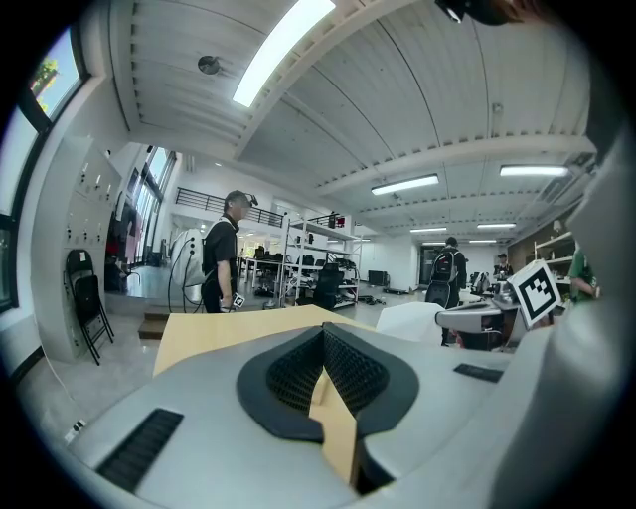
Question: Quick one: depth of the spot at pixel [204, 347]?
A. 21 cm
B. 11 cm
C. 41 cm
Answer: C

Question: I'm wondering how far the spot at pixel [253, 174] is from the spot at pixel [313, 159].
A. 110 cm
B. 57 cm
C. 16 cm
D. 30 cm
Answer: A

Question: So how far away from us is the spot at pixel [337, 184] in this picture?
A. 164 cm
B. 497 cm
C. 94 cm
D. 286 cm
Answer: D

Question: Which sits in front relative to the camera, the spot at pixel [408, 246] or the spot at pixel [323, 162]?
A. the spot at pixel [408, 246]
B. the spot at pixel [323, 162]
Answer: B

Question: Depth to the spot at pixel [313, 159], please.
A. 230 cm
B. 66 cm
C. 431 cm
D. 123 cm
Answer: A

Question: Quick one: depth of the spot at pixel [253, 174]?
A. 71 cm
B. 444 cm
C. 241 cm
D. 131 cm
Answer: C

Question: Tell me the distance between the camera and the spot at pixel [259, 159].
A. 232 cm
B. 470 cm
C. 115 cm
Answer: A

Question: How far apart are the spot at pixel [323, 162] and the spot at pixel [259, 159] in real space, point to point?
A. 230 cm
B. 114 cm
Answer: B

